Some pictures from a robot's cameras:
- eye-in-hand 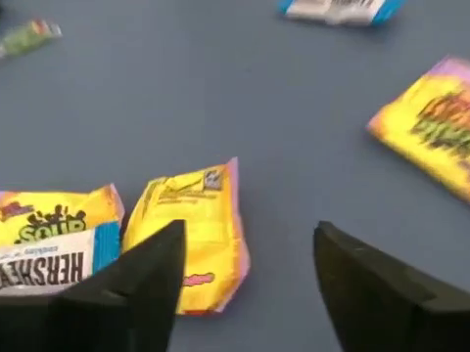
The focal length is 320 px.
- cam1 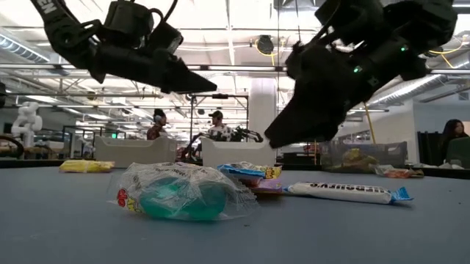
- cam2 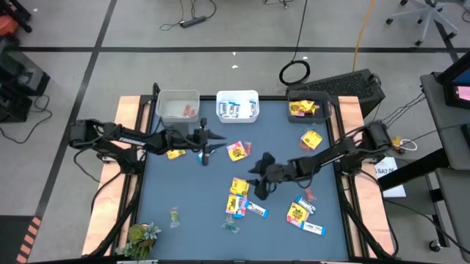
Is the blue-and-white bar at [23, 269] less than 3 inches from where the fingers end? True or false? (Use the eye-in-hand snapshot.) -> False.
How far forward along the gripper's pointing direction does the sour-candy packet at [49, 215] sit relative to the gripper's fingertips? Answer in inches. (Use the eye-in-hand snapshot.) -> 2.4 inches.
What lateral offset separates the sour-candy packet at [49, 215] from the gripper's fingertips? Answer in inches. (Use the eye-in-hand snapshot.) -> 4.2 inches left.
